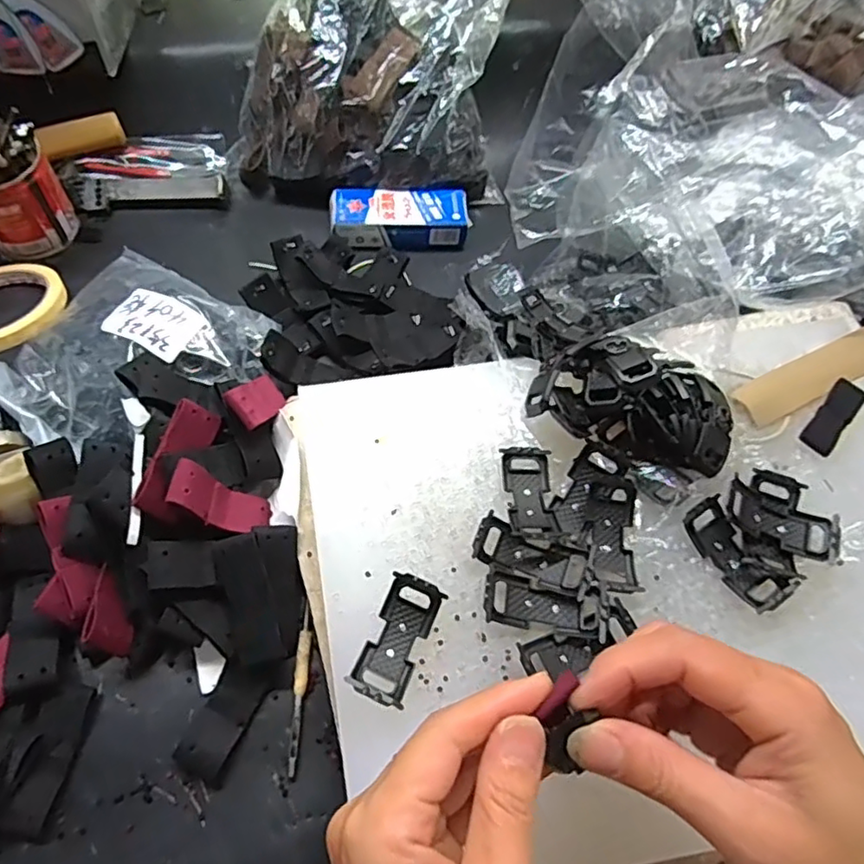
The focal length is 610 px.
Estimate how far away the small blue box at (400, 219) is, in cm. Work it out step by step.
Edge pixels: (329, 219), (470, 219)
Actual span ≈ 11.1 cm
Span in the image = 470 − 329 = 141 px
Distance from the camera = focal length × actual span / span in the image = 610 × 11.1 / 141 = 48.0 cm
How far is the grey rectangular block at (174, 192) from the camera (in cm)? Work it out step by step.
Edge pixels: (107, 196), (229, 189)
Actual span ≈ 9.9 cm
Span in the image = √((229 − 107)² + (196 − 189)²) = 122 px
Distance from the camera = focal length × actual span / span in the image = 610 × 9.9 / 122 = 49.5 cm
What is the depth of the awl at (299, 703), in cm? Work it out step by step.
Edge pixels: (308, 604), (291, 782)
Actual span ≈ 9.5 cm
Span in the image = √((308 − 291)² + (782 − 604)²) = 179 px
Distance from the camera = focal length × actual span / span in the image = 610 × 9.5 / 179 = 32.4 cm
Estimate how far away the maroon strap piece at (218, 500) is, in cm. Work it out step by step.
Edge pixels: (172, 474), (267, 525)
Actual span ≈ 5.9 cm
Span in the image = √((267 − 172)² + (525 − 474)²) = 108 px
Distance from the camera = focal length × actual span / span in the image = 610 × 5.9 / 108 = 33.3 cm
